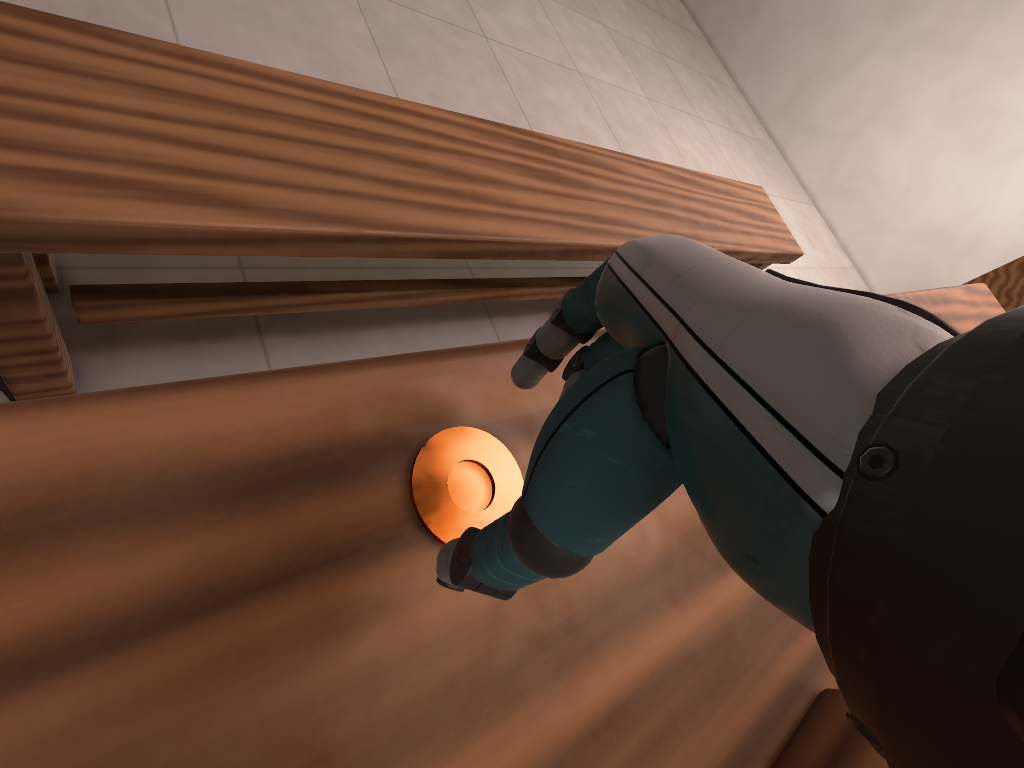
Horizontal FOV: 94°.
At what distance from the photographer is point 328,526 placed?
0.176m

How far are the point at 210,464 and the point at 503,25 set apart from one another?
104.51 inches

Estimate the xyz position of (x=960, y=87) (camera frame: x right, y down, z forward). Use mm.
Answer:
(2900, -1917, 3075)

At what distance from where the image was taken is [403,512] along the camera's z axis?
0.635ft

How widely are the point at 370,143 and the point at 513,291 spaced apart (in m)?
0.473

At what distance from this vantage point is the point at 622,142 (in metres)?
2.360

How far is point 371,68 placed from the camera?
1559 mm

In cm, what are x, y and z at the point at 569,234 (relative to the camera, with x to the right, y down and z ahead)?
(11.2, -29.1, 92.6)

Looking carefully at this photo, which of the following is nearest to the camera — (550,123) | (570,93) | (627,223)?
(627,223)

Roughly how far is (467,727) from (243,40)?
1727 millimetres

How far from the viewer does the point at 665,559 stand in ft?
0.849

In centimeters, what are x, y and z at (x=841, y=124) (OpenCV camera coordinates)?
(248.1, -195.4, 358.1)

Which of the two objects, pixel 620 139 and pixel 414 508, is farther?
pixel 620 139

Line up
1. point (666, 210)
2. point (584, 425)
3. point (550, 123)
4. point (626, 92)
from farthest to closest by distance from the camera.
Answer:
1. point (626, 92)
2. point (550, 123)
3. point (666, 210)
4. point (584, 425)

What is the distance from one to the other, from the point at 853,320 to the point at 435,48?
219.2 centimetres

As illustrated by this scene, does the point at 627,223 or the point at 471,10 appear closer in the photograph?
the point at 627,223

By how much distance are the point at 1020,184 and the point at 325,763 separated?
14.627 ft

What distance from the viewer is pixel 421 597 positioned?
18.3cm

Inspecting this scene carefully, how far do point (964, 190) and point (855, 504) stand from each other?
445.4 centimetres

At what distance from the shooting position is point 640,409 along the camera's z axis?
0.088 m

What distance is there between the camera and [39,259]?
752mm

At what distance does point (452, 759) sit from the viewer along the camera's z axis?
16.6 cm

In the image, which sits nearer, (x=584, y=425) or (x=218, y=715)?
(x=584, y=425)
